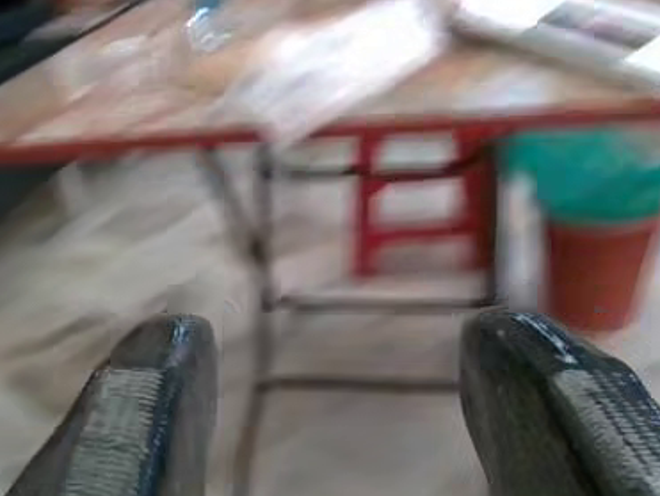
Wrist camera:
From where this photo was taken, how far away is the surface at (95, 461)?
6.1 cm from the camera.
What is the distance between the camera and the surface at (207, 365)?
Roughly 9.1 cm.
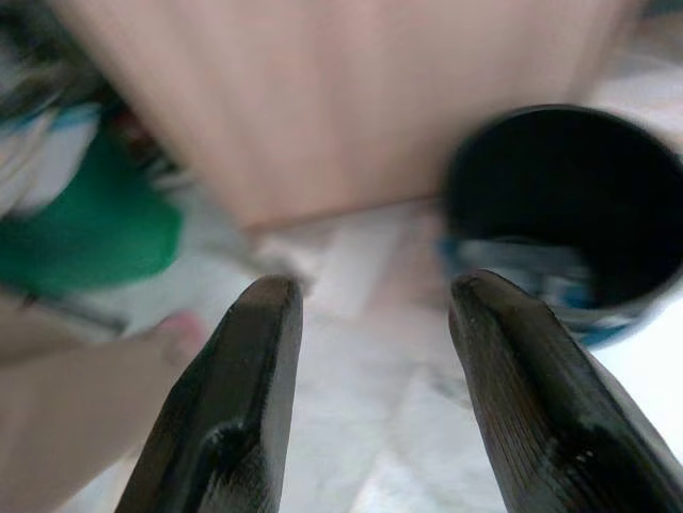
From where this photo was taken, how far away is the surface at (301, 210)?
77.8 cm from the camera.
What is the distance between the camera and the surface at (153, 286)?
Roughly 87.2 cm.
